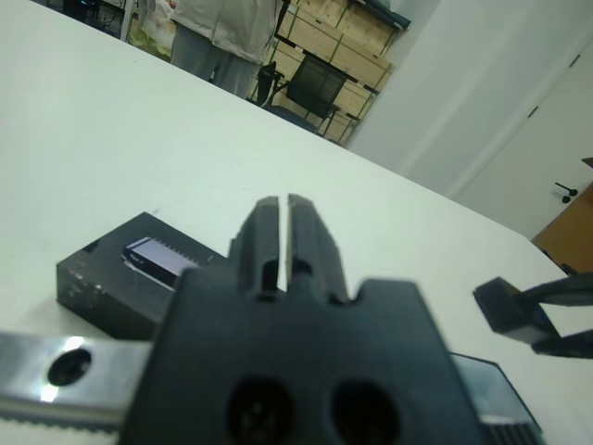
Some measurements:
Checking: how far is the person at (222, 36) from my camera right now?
around 103.0 centimeters

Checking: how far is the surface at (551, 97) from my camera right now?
around 171.6 centimeters

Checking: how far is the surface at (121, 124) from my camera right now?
around 26.4 centimeters

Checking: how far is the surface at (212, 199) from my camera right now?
around 23.3 centimeters

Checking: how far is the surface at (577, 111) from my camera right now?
around 153.9 centimeters

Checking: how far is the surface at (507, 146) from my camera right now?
around 189.9 centimeters

